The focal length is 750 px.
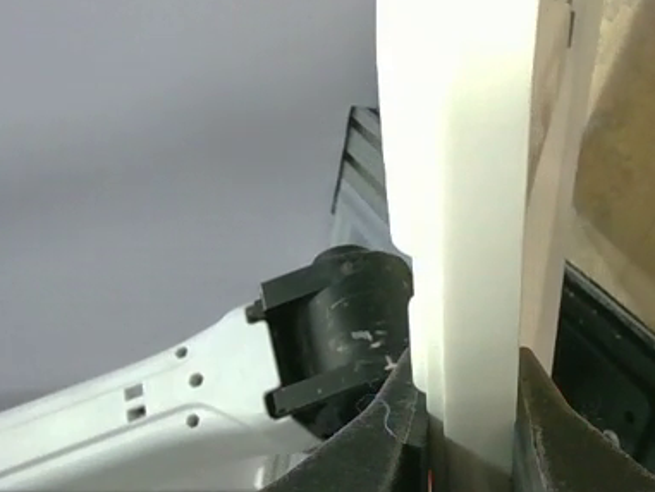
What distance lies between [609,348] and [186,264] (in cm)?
40.8

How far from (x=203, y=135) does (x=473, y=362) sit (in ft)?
1.754

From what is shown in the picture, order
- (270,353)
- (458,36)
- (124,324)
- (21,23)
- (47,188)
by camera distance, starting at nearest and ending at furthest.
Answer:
1. (458,36)
2. (270,353)
3. (21,23)
4. (47,188)
5. (124,324)

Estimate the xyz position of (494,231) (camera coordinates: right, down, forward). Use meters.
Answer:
(0.020, -0.002, 0.090)

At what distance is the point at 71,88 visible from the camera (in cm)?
56.7

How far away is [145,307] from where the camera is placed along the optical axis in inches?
26.15

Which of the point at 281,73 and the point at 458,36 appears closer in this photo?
the point at 458,36

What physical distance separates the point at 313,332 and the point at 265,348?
0.022 metres

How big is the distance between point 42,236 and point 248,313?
30.7 cm

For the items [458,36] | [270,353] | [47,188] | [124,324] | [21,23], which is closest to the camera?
[458,36]

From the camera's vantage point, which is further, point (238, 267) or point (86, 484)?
point (238, 267)

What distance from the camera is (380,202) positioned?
59.7 centimetres

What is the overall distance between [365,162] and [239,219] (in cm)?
11.8

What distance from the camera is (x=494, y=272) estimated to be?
0.092 meters

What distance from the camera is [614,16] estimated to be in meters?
0.355

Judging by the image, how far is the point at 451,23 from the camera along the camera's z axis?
0.264ft

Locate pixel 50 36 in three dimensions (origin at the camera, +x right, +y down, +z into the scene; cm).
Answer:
(-17.9, -13.8, 54.8)

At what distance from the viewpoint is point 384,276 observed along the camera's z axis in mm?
345

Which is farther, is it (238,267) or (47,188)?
(238,267)

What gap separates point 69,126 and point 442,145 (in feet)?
1.746

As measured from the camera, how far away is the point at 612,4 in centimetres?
35.6

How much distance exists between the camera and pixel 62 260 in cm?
62.1

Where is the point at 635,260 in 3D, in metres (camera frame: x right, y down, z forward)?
(0.149, 0.007, 0.343)
